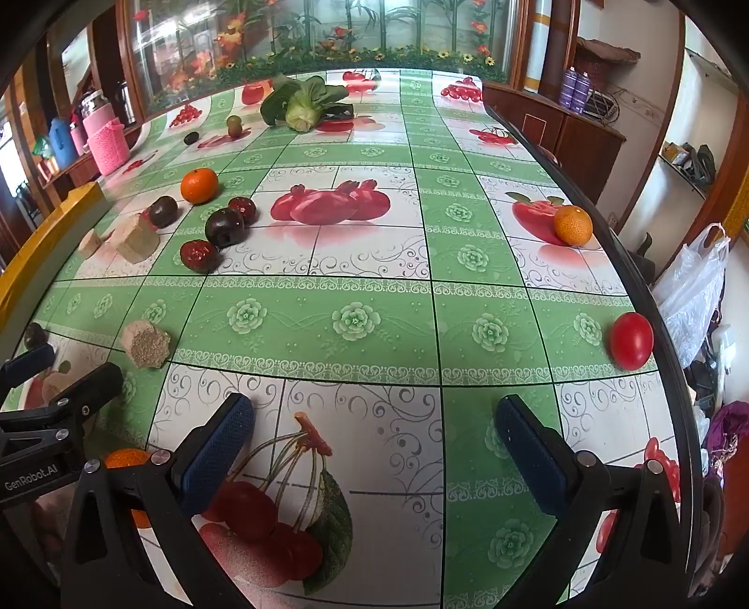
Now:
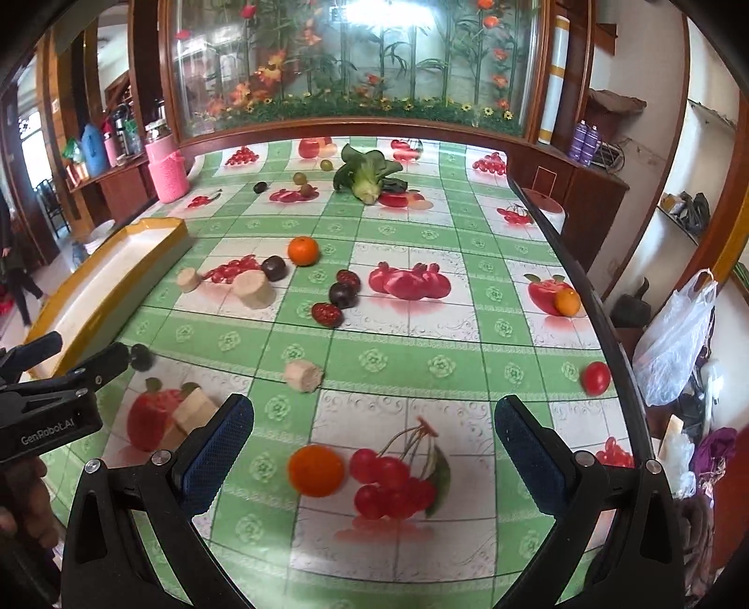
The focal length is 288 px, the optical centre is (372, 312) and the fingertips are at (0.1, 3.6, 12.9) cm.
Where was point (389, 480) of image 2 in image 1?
[243, 523]
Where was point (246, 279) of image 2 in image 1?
[124, 227]
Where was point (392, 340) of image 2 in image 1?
[282, 283]
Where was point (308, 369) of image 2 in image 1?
[142, 333]
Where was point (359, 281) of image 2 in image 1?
[256, 208]
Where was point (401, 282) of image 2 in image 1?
[316, 204]
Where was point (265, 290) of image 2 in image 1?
[142, 237]
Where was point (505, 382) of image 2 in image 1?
[475, 349]
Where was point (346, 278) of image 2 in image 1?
[236, 206]
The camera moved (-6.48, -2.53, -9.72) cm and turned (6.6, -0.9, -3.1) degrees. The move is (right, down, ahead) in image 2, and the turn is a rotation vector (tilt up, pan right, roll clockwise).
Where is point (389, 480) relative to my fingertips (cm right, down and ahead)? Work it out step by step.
In image 1: (243, 523)
Lens distortion: too large to triangulate
Depth by eye: about 17.0 cm
Right of the camera: about 1.1 cm
Down from the camera: about 11.3 cm
Offset = (right, down, depth) - fingertips = (1.1, 11.3, 17.0) - (0.1, 3.6, 12.9) = (1.0, 7.7, 4.1) cm
Between the fingers? no
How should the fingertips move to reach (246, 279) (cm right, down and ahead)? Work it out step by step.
In image 1: (124, 227)
Lens distortion: too large to triangulate
Depth by eye: about 26.1 cm
Right of the camera: about -12.2 cm
Down from the camera: about -3.2 cm
Offset = (right, down, depth) - fingertips = (-12.2, -3.2, 26.1) - (0.1, 3.6, 12.9) = (-12.3, -6.8, 13.2) cm
Between the fingers? no
